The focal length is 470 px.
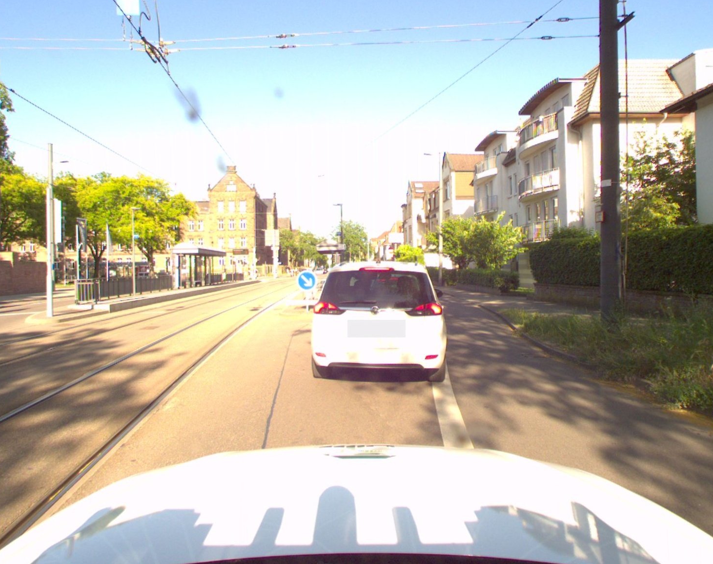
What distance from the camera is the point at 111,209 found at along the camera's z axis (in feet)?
175

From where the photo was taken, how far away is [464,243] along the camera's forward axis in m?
30.1

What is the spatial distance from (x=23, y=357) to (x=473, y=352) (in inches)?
327

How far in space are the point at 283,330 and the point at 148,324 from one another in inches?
178

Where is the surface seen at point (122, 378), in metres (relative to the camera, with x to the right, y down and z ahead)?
(-3.36, 1.37, 6.82)

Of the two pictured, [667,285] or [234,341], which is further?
[667,285]

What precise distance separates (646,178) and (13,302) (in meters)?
30.6

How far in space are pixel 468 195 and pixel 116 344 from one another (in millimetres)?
44094

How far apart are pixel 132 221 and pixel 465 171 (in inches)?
1435

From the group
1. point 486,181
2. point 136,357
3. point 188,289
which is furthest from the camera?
point 486,181

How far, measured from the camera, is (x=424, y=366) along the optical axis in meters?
6.17

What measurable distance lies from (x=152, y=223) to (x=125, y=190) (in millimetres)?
4688

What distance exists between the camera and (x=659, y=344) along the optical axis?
5940mm

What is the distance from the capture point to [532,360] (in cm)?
794

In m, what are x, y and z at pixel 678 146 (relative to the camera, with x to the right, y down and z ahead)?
(13.66, -5.69, 20.09)

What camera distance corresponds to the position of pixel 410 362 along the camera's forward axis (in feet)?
19.5

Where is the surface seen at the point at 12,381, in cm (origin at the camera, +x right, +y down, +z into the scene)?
(-489, 139, 672)

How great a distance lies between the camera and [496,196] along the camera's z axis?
35.4 metres

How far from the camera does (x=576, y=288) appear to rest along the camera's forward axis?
1609cm

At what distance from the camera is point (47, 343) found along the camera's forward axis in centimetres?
1027

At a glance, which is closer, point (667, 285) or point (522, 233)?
point (667, 285)

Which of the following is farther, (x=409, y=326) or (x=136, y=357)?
(x=136, y=357)

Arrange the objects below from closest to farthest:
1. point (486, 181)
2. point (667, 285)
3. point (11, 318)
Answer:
point (667, 285) → point (11, 318) → point (486, 181)
